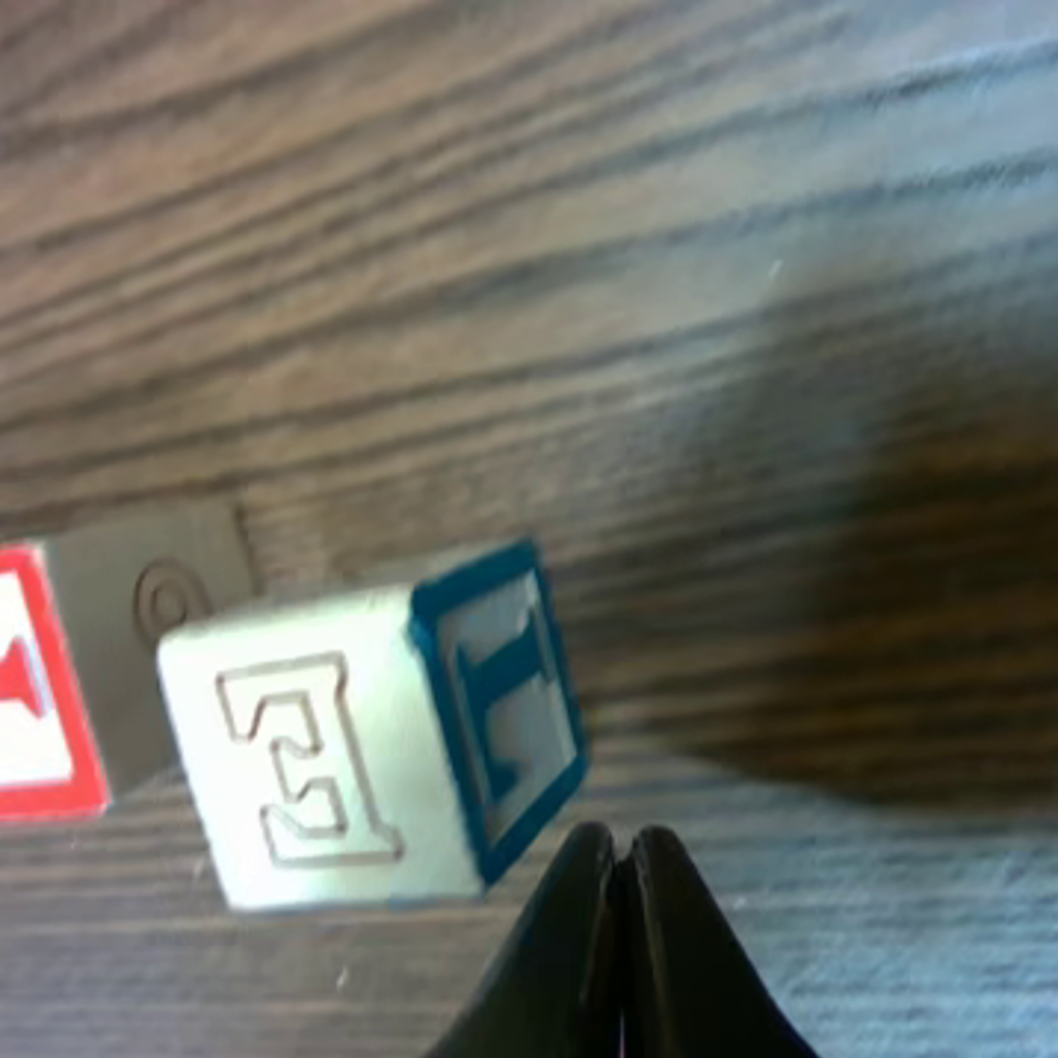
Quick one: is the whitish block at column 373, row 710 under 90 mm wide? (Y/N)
Y.

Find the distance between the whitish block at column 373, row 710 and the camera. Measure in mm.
88 mm.

